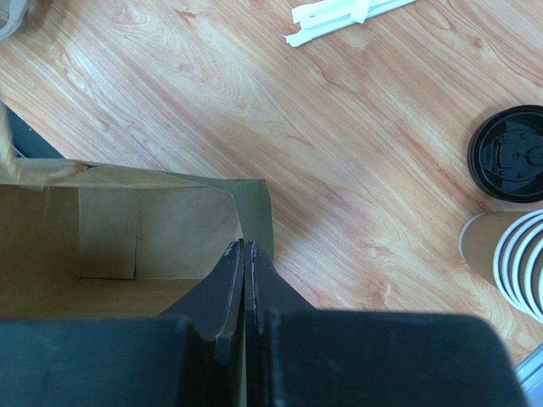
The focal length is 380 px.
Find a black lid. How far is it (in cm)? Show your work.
Pixel: (524, 146)
Opposite edges: (523, 105), (523, 202)
Apparent size = 202 - 105 = 97 px
Actual size ~ 9.0 cm
Distance from the camera = focal length * actual size / apparent size = 380 * 9.0 / 97 = 35.3 cm
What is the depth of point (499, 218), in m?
0.333
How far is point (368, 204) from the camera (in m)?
0.391
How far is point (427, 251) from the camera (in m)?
0.390
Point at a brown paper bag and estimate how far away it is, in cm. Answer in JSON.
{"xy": [0, 250], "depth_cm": 27.9}
